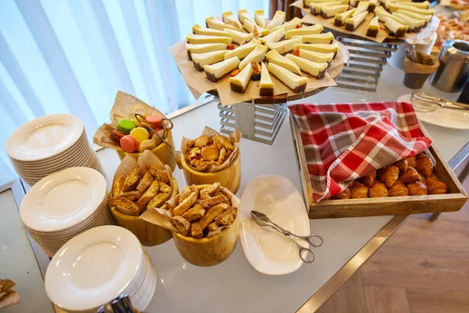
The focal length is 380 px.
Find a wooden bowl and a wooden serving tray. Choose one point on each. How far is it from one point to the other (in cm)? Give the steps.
Wooden bowl: at (209, 245), depth ≈ 77.0 cm
Wooden serving tray: at (384, 202), depth ≈ 95.8 cm
Difference in the image plane ≈ 41.7 cm
Depth difference = 95.8 - 77.0 = 18.8 cm
Total distance = √(difference in the image plane² + depth difference²) = √(41.7² + 18.8²) = 45.7 cm
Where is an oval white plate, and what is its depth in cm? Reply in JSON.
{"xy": [282, 214], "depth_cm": 95.7}
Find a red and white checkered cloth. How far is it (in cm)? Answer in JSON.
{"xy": [354, 140], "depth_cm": 103.7}
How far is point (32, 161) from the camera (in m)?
0.828
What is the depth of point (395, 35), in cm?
128.4
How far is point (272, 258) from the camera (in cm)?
86.7
